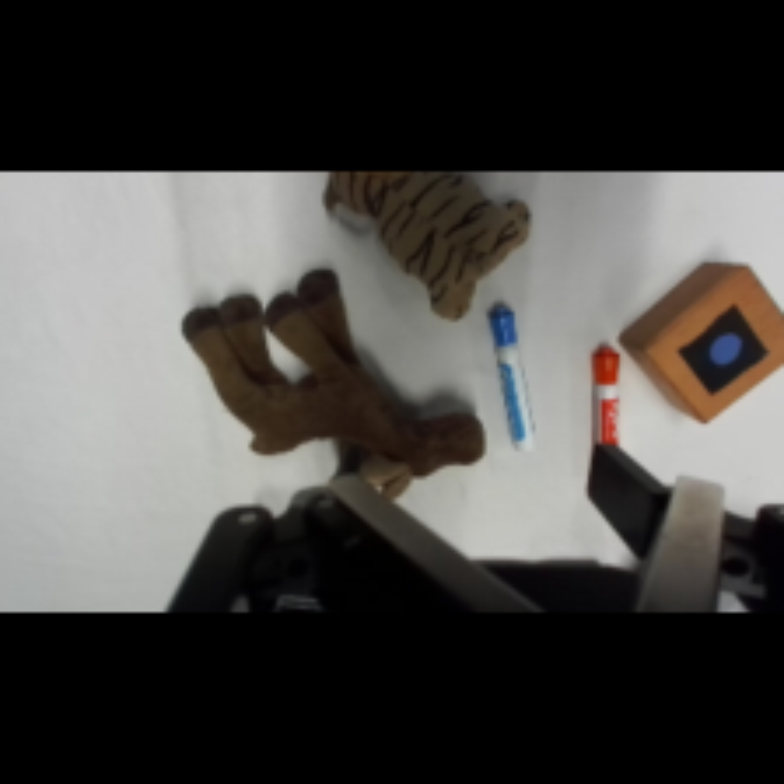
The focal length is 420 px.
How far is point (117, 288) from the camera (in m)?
0.33
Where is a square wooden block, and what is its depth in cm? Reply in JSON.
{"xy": [719, 334], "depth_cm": 30.0}
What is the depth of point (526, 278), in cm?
32.7
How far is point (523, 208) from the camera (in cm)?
27.8
